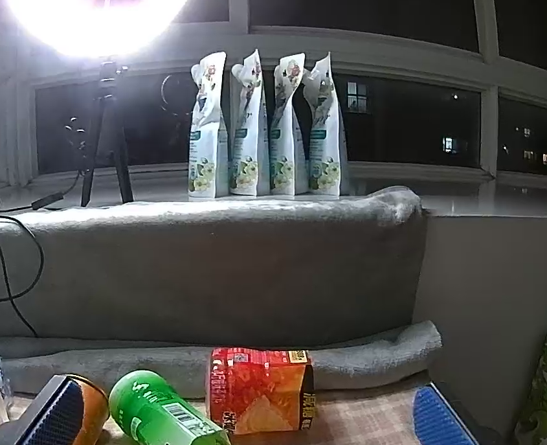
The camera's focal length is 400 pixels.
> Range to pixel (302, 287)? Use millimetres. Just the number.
460
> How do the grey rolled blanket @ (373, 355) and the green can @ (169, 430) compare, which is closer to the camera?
green can
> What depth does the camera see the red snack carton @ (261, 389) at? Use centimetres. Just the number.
32.5
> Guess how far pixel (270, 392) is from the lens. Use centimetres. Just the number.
32.5
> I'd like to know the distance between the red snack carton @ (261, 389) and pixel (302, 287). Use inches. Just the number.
6.2
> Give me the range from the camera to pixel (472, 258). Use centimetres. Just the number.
48.8
